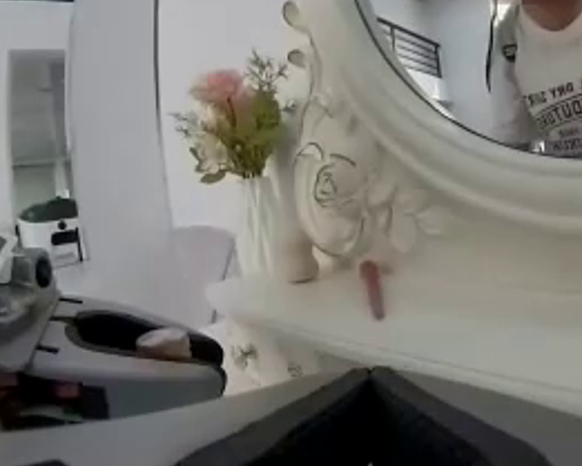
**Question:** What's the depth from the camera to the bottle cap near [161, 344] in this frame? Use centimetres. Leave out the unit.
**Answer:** 19.6

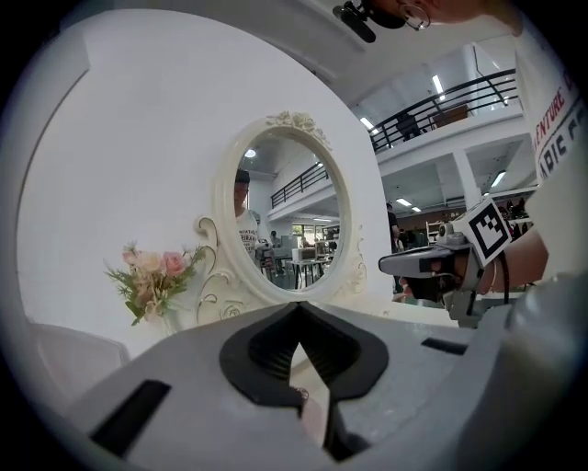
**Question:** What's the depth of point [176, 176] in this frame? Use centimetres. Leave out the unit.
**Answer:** 26.0

